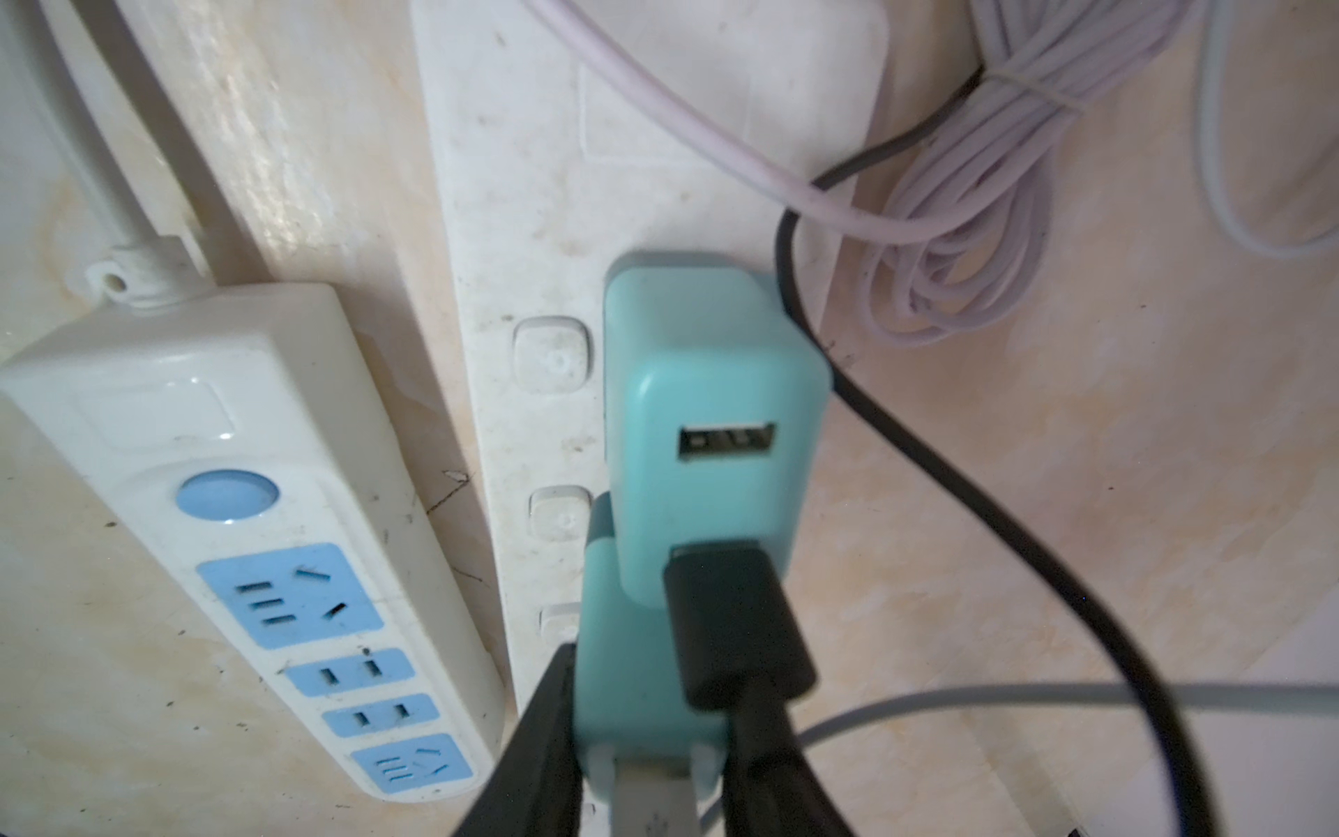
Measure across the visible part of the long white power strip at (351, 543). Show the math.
Real size: about 17.1 cm
Endpoints: (140, 309), (503, 712)
Apparent size = sqrt((503 - 140)^2 + (712 - 309)^2) = 542 px
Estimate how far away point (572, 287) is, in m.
0.092
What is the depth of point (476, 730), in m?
0.167
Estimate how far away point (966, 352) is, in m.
0.151
